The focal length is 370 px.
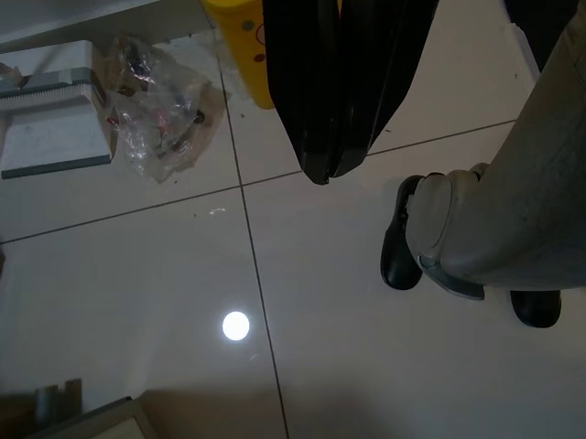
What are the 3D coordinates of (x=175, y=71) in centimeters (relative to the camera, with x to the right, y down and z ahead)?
(-21.7, -26.4, 68.1)

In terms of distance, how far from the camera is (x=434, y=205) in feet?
1.083

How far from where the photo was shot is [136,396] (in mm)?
613

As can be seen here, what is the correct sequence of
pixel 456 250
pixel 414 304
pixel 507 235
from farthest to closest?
pixel 414 304 → pixel 456 250 → pixel 507 235

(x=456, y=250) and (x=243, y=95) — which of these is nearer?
(x=456, y=250)

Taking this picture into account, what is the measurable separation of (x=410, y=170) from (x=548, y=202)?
20.40 inches

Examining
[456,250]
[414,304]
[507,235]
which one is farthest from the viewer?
[414,304]

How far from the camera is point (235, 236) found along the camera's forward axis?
2.165 ft

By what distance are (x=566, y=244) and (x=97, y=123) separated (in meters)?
0.709

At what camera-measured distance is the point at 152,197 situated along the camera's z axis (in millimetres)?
674

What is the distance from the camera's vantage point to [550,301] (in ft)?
1.776

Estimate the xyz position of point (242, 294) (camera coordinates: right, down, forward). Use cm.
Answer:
(-9.0, 13.8, 65.2)

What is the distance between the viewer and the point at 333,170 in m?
0.094

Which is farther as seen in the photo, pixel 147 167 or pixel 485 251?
pixel 147 167

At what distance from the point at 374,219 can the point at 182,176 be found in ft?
1.156

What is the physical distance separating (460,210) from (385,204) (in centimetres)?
38.4

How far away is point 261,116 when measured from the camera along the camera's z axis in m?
0.683

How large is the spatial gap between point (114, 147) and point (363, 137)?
0.688 meters

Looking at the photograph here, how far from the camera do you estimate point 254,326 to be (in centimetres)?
64.3

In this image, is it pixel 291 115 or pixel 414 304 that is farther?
pixel 414 304

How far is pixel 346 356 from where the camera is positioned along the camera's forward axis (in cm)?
61.7

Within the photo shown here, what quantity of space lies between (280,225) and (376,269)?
182 millimetres

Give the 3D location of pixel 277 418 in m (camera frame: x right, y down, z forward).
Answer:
(-0.025, 0.337, 0.614)
